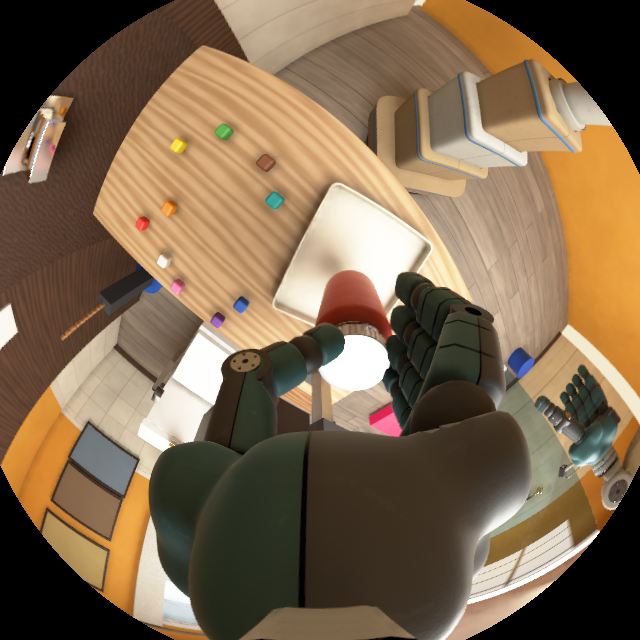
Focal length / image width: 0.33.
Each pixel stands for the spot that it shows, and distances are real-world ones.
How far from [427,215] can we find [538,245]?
1270 millimetres

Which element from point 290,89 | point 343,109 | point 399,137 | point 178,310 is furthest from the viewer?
point 178,310

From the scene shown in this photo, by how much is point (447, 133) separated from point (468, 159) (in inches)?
6.28

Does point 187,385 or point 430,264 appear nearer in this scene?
point 430,264

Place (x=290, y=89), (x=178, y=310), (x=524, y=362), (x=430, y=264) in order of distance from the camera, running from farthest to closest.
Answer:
(x=524, y=362), (x=178, y=310), (x=430, y=264), (x=290, y=89)

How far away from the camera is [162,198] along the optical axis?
29.9 cm

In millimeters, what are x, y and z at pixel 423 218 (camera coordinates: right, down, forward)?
(200, -196, 344)

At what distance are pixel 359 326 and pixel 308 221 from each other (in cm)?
25.2

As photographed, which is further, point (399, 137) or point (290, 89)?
point (399, 137)

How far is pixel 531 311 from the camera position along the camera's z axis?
1.380m

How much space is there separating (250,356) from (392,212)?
35.8 cm

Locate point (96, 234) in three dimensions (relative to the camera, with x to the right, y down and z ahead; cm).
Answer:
(-85.4, -32.7, 43.2)

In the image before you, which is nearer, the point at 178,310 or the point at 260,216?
the point at 260,216

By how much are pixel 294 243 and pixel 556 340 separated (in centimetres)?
346.5

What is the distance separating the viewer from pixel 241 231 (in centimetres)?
35.3

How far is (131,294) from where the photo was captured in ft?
2.036

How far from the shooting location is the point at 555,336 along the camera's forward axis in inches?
62.17

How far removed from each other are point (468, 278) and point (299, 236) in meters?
1.404

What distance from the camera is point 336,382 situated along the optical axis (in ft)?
0.648

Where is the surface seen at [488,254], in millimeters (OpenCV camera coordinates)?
(1212, -471, 1135)

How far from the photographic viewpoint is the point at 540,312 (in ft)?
4.556

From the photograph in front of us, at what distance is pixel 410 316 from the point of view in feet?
0.479

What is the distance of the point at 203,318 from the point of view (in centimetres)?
44.2
